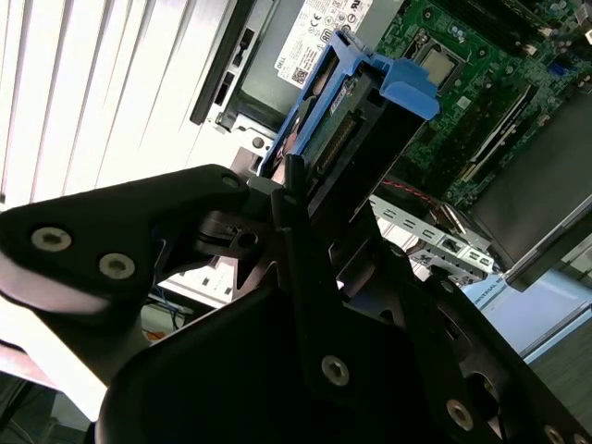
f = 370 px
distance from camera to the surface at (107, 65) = 43 cm
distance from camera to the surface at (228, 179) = 11 cm
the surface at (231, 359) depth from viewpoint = 7 cm
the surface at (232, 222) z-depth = 11 cm
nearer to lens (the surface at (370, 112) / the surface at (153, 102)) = the surface at (370, 112)
